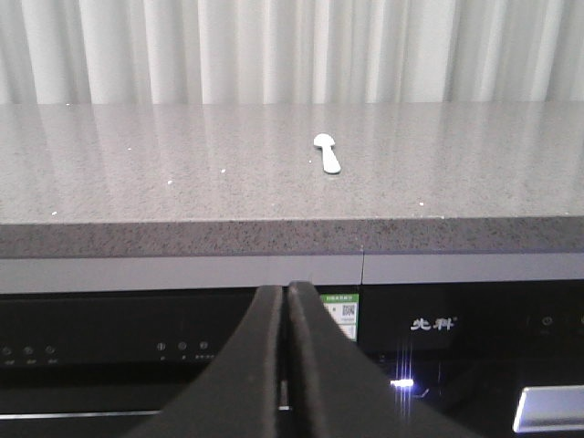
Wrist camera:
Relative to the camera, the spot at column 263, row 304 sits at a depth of 10.3 centimeters.
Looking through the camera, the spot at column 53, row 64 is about 104.3 centimeters away.
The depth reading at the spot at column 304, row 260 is 49.3 centimeters.
